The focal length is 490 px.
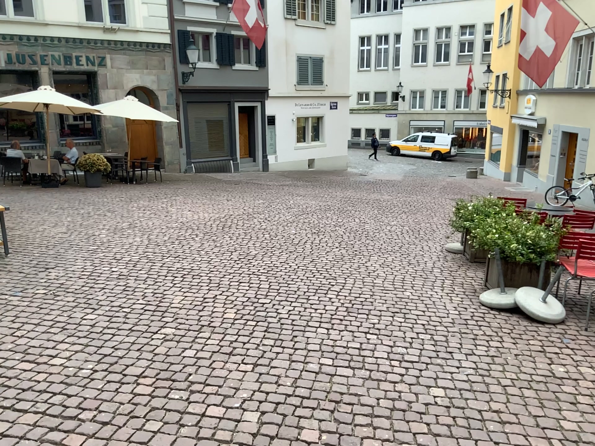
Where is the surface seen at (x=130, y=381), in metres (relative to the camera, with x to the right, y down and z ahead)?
(-0.99, 0.96, 2.99)

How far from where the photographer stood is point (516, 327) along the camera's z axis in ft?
13.9

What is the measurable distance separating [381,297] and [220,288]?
1598mm

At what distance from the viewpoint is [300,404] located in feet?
9.28

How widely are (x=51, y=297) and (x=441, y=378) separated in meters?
3.37

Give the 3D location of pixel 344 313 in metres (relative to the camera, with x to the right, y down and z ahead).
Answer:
(0.46, 0.80, 4.38)

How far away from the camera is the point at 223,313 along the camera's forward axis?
4.21 m

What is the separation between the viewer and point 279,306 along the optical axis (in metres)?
4.46

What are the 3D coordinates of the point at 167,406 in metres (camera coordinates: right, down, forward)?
(-0.69, 1.02, 2.73)

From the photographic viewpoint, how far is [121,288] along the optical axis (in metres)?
4.76

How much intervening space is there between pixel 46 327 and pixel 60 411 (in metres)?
1.29

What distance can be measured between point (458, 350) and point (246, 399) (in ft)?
5.72

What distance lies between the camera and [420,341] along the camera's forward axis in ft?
12.6

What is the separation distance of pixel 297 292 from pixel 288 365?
1589 mm

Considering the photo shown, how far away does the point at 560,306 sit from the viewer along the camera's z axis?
4625 mm

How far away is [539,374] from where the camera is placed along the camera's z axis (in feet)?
11.1

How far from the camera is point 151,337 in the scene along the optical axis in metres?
3.65
